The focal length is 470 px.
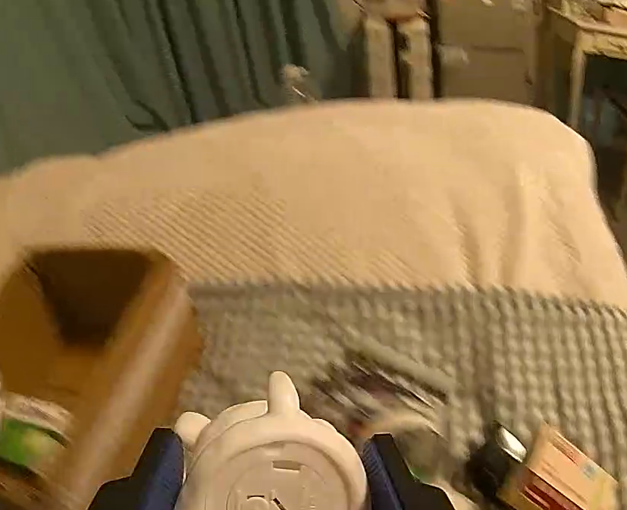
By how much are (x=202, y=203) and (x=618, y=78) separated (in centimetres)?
201.6

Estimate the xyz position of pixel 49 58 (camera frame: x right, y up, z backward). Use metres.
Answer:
(-0.943, 0.765, -1.429)

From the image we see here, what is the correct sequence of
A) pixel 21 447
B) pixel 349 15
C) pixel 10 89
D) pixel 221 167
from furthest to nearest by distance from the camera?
pixel 349 15 → pixel 10 89 → pixel 221 167 → pixel 21 447

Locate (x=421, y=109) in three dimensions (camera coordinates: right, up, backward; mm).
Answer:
(184, 250, -759)

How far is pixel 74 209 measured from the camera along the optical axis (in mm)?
735

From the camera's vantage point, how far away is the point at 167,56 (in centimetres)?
229.2

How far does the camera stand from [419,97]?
6.277 feet

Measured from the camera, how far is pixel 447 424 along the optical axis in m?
0.432

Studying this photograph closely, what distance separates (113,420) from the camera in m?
0.350

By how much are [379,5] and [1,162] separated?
5.239 ft

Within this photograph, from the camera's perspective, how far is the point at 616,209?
1617 millimetres

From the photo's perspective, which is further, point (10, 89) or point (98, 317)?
point (10, 89)

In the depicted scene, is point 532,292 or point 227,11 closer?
point 532,292

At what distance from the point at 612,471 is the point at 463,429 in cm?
16.6

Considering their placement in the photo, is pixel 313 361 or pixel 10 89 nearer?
pixel 313 361

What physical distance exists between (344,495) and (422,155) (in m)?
0.640

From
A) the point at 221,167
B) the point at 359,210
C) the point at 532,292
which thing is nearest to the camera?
the point at 532,292

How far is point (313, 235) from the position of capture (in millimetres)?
611

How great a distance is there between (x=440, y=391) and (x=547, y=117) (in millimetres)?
576

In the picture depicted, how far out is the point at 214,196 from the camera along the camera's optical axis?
0.666m

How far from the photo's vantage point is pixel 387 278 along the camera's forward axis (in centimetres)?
56.2

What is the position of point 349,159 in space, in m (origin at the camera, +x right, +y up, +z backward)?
(0.053, 0.140, -0.679)

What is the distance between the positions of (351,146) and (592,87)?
1.737 m
